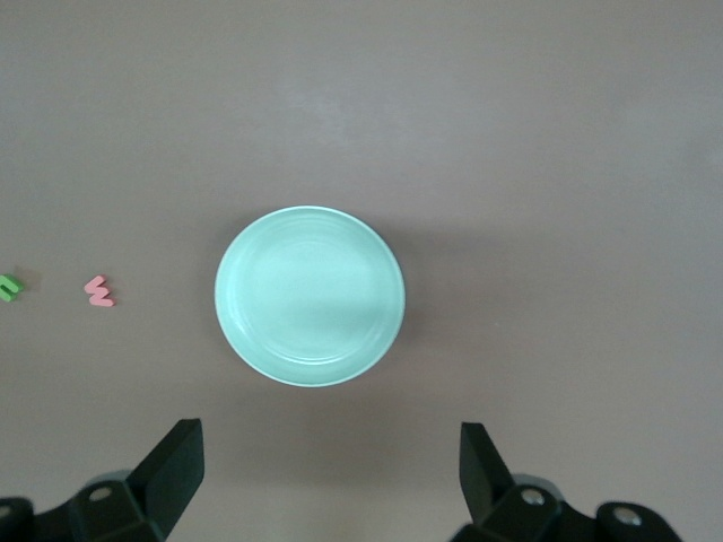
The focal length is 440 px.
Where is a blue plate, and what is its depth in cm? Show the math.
Position in the image: (310, 282)
Endpoints: (215, 296), (403, 296)
Size in pixels = 403 − 215 = 188 px
Real size ≈ 19.9 cm
Distance from the camera = focal length × real size ÷ size in pixels = 440 × 19.9 ÷ 188 = 46.6 cm
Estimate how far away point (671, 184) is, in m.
0.462
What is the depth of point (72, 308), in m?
0.489
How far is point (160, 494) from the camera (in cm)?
11.9
